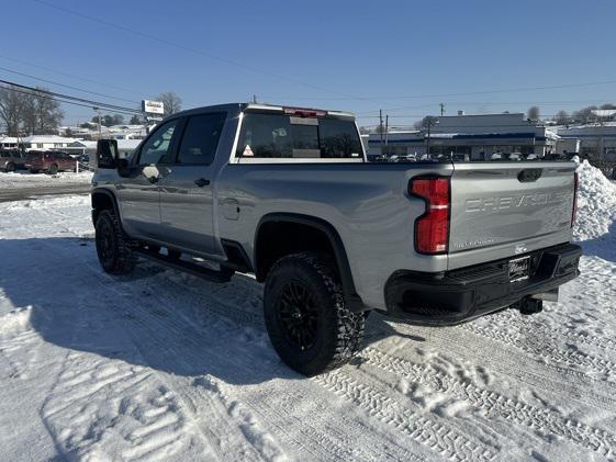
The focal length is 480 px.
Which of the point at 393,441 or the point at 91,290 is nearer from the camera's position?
the point at 393,441

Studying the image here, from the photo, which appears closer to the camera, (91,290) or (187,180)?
(187,180)

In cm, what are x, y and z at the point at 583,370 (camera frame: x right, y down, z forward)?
(211, 107, 365)

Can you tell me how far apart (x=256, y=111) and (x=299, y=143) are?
0.58m

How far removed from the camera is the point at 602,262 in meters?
6.83

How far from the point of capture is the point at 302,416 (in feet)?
10.1

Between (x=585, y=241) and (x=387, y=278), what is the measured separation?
6.71 m

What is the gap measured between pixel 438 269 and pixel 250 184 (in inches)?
71.4

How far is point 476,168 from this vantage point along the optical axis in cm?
288

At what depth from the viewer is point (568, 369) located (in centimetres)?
368

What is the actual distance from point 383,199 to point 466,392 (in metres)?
1.53

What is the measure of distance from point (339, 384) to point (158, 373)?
1.36m

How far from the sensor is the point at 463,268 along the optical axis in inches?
118

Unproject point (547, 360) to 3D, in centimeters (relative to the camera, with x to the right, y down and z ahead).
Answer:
(192, 104, 382)

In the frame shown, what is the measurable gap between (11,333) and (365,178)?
3.60 metres

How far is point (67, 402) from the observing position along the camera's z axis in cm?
322

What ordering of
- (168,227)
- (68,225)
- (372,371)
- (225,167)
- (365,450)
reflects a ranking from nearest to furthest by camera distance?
(365,450), (372,371), (225,167), (168,227), (68,225)

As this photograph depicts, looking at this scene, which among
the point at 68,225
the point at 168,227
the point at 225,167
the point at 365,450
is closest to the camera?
the point at 365,450

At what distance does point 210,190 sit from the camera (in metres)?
4.49

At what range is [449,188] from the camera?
278cm

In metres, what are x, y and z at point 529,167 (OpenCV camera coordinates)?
(1.52, -0.44, 3.26)

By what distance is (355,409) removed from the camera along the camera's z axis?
316 centimetres

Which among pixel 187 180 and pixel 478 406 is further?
pixel 187 180
